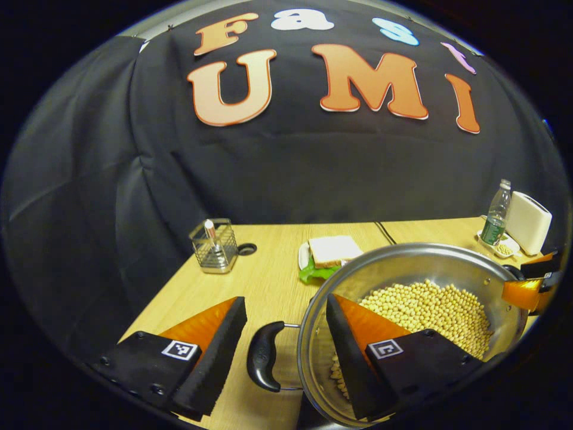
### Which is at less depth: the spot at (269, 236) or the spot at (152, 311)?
spot at (152, 311)

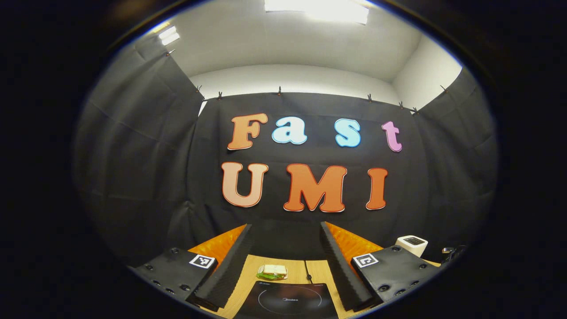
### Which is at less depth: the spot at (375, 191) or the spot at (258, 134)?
spot at (375, 191)

